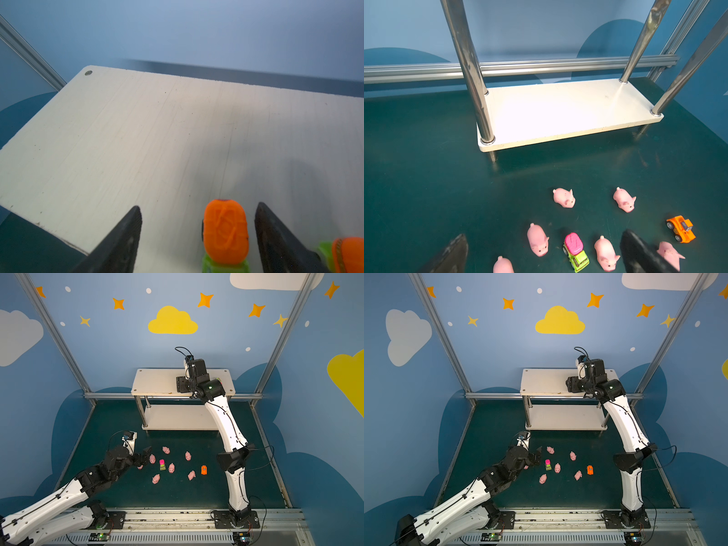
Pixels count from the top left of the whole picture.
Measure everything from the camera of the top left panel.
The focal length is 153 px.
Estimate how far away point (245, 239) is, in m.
0.082
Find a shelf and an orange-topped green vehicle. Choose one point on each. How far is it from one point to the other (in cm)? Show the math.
Shelf: pixel (140, 129), depth ≈ 17.1 cm
Orange-topped green vehicle: pixel (224, 231), depth ≈ 8.3 cm
Offset in the image plane ≈ 9.1 cm
Depth offset = 17.1 - 8.3 = 8.8 cm
Distance = sqrt(offset in the image plane^2 + depth offset^2) = sqrt(9.1^2 + 8.8^2) = 12.7 cm
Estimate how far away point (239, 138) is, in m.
0.152
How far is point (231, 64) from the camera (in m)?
0.318
